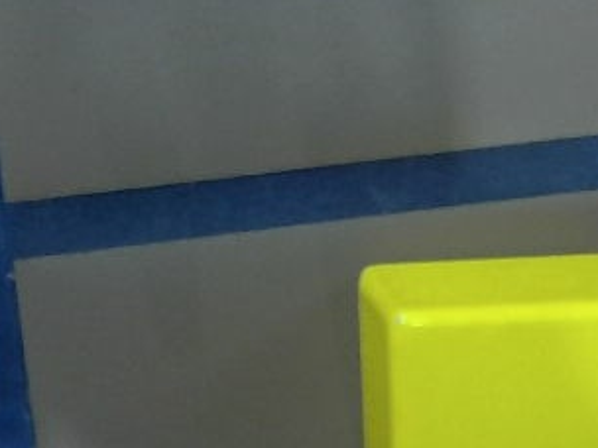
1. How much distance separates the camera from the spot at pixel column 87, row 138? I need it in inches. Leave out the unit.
6.7
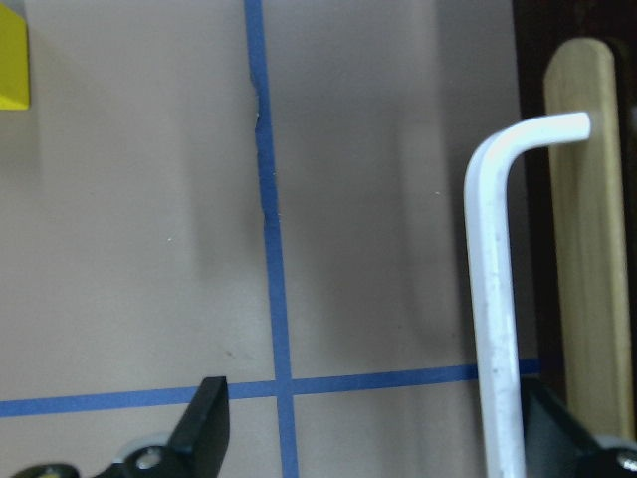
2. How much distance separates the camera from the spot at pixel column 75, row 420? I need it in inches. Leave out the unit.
11.2
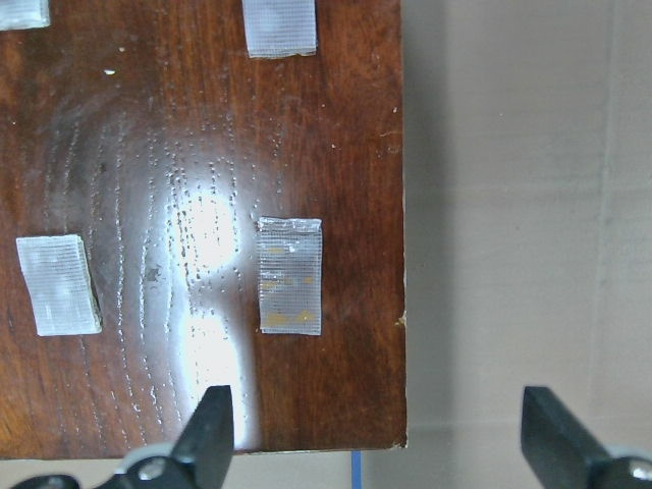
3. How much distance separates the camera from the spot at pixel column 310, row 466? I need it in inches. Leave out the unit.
19.2
